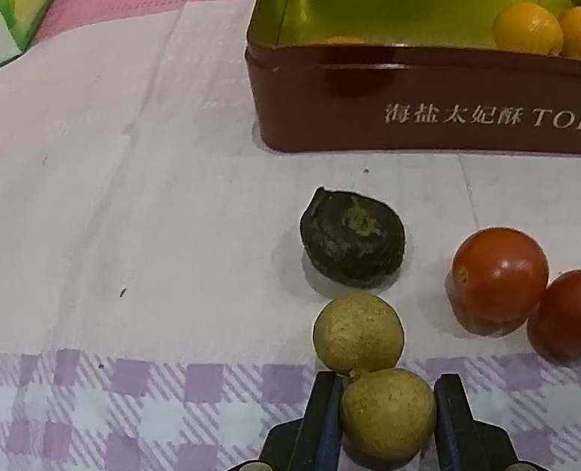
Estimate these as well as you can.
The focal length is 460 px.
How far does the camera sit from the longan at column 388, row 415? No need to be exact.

approx. 99 millimetres

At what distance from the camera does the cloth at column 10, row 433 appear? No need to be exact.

approx. 136 millimetres

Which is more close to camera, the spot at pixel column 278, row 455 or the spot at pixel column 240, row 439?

the spot at pixel column 278, row 455

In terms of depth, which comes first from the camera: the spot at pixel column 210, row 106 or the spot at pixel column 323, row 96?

the spot at pixel column 323, row 96

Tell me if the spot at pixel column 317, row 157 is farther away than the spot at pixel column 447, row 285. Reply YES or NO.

YES

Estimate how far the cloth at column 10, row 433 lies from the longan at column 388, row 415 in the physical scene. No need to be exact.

approx. 138 millimetres

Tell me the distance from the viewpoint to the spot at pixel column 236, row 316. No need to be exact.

approx. 151 millimetres

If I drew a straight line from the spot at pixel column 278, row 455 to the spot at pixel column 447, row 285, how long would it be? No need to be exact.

approx. 87 millimetres

